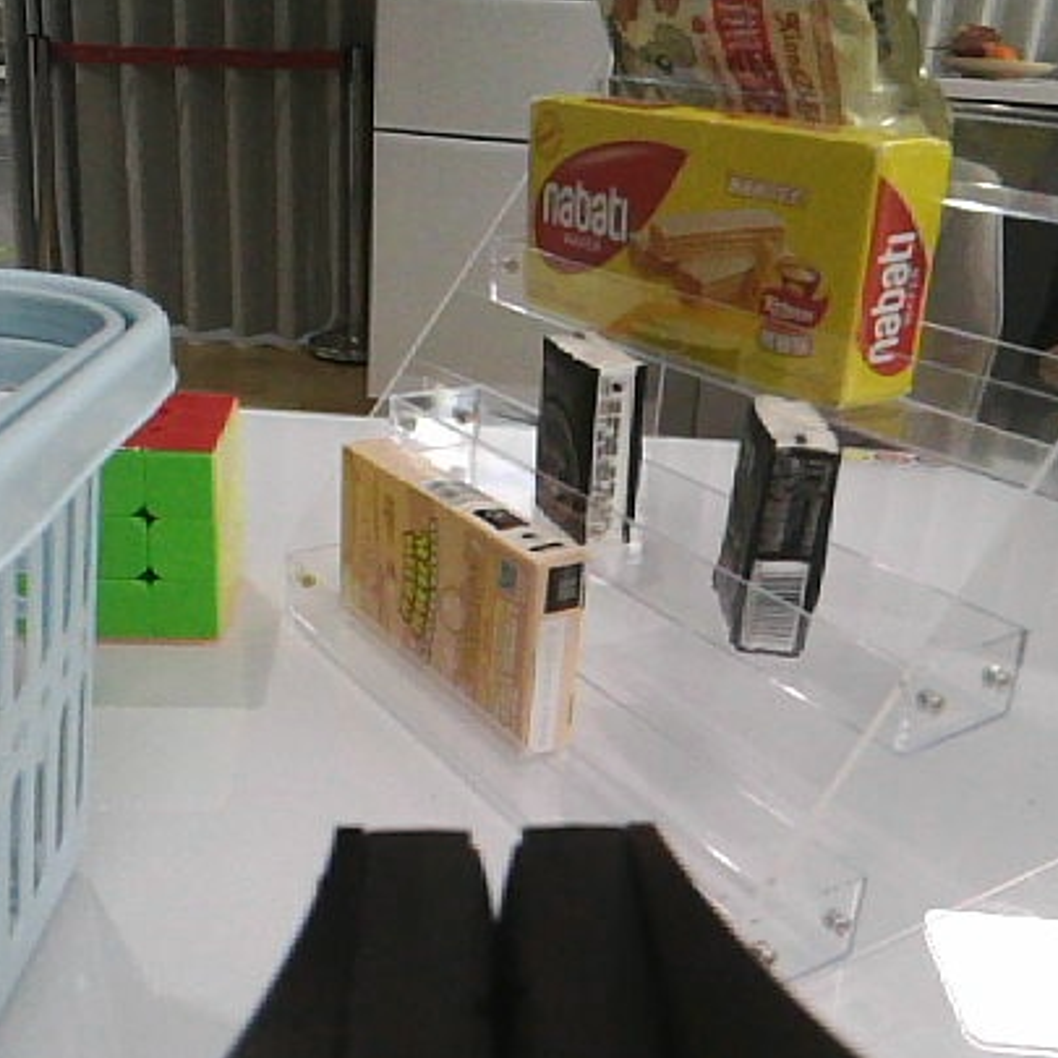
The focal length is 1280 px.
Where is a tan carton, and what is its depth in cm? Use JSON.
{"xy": [461, 594], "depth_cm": 50.9}
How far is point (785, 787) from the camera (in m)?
0.499
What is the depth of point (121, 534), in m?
0.553
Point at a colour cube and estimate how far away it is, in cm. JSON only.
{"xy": [168, 518], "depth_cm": 55.1}
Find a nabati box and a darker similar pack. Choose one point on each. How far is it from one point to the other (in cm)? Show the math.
Nabati box: at (737, 231), depth ≈ 47.4 cm
Darker similar pack: at (782, 529), depth ≈ 40.9 cm
Offset across the image ≈ 11.2 cm
Depth offset = 47.4 - 40.9 = 6.5 cm
Total distance = sqrt(offset across the image^2 + depth offset^2) = sqrt(11.2^2 + 6.5^2) = 12.9 cm
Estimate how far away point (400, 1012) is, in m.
0.087
